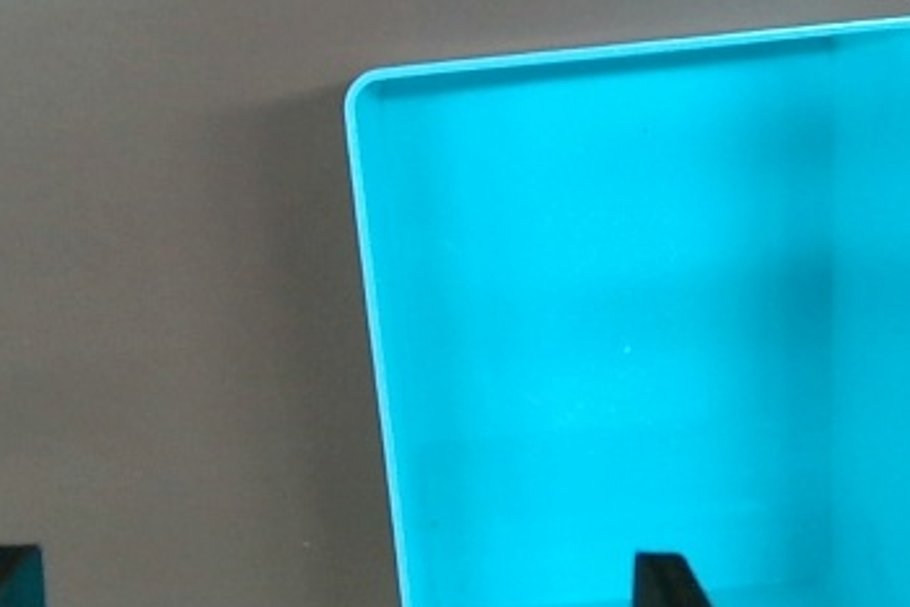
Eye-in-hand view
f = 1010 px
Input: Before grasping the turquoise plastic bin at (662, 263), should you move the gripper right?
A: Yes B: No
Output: A
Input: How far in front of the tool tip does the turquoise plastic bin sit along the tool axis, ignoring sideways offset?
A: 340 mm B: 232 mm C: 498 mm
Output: A
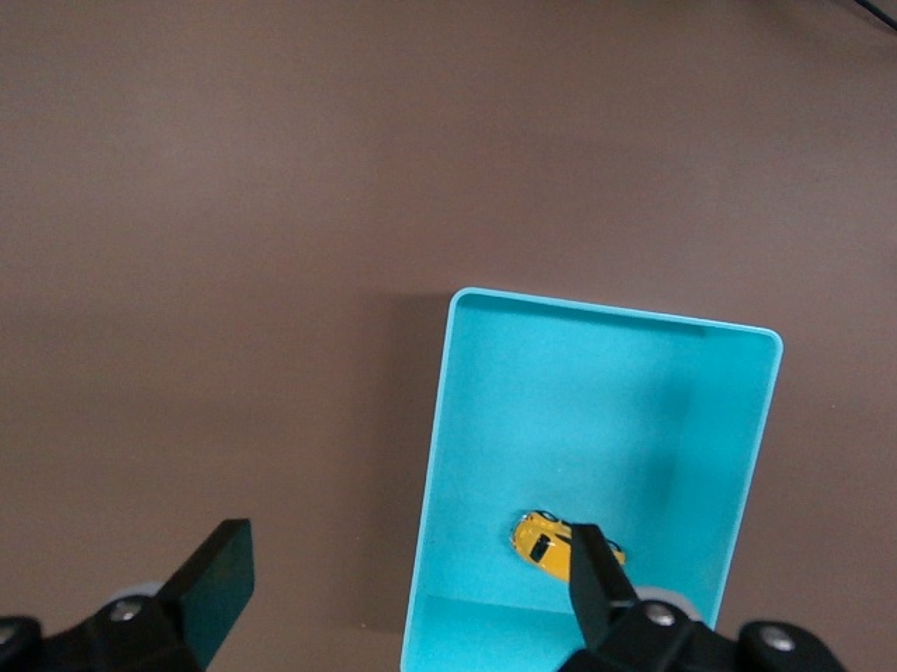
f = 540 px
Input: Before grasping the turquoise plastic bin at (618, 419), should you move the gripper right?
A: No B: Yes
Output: B
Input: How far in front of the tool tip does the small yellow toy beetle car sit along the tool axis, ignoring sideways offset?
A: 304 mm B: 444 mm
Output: A
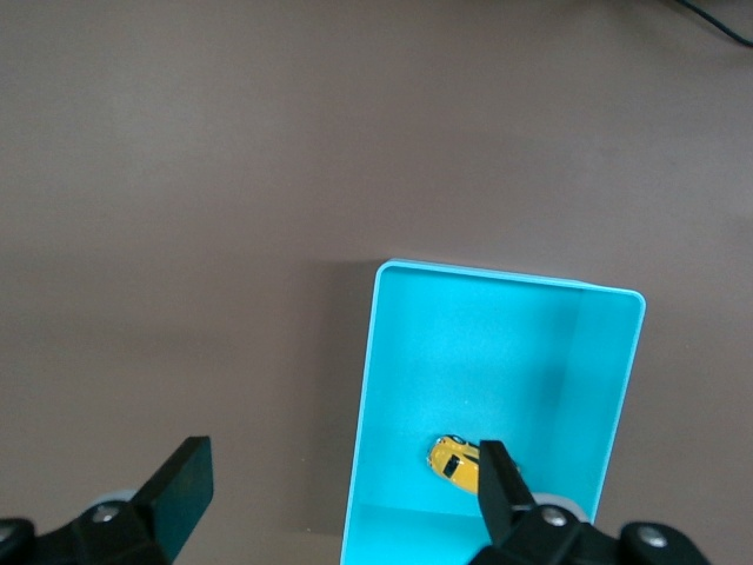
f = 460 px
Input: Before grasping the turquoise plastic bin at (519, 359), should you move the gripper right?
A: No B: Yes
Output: B
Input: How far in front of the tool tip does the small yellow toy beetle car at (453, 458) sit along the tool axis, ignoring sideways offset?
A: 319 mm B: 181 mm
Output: A
